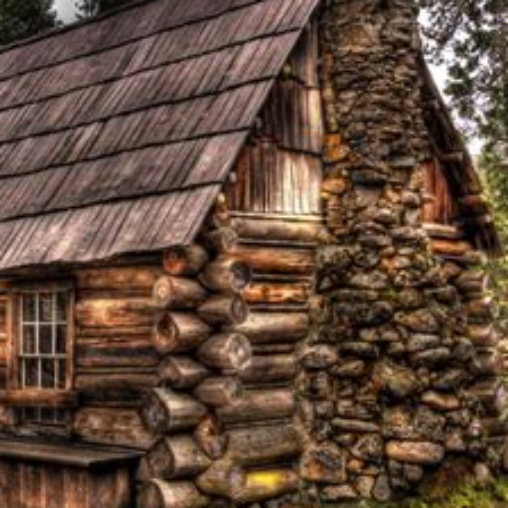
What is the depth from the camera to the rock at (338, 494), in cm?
850.8
